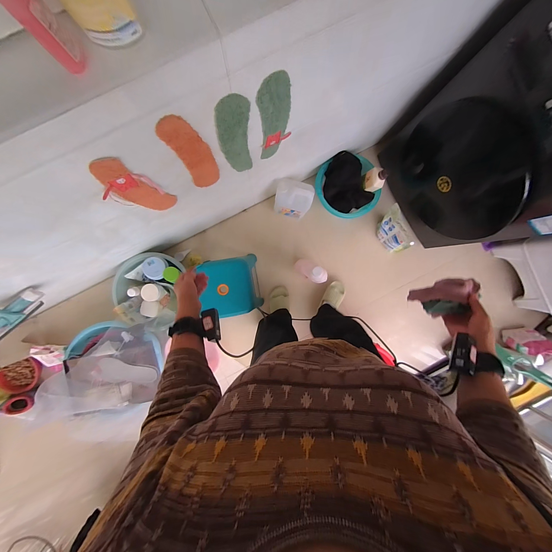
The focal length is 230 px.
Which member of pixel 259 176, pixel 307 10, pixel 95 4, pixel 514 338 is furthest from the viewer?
pixel 514 338

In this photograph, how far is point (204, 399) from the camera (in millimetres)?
361

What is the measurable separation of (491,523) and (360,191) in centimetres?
119.6

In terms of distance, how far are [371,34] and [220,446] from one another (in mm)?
793

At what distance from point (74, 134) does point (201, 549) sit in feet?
1.80

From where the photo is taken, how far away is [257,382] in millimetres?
261

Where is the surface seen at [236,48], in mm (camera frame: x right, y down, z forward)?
(-65, -378, 386)

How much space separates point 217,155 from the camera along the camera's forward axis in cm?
65.3

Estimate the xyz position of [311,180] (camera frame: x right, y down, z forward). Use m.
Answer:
(0.183, -0.498, 1.209)

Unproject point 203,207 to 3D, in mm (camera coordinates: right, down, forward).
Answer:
(-318, -298, 1012)

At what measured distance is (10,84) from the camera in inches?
13.07

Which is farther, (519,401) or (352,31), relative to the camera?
(519,401)

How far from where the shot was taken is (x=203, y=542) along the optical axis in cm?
14.7

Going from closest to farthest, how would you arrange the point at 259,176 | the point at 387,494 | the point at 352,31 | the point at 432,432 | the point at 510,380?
1. the point at 387,494
2. the point at 432,432
3. the point at 352,31
4. the point at 259,176
5. the point at 510,380

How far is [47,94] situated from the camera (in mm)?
337

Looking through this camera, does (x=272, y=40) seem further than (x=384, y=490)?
Yes

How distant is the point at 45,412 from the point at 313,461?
1443 mm

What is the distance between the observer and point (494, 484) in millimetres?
167

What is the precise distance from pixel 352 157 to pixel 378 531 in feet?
4.21

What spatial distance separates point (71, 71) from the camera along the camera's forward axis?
13.19 inches

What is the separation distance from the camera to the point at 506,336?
1.35 metres

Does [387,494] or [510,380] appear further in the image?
[510,380]

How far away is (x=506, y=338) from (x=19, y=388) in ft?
8.79
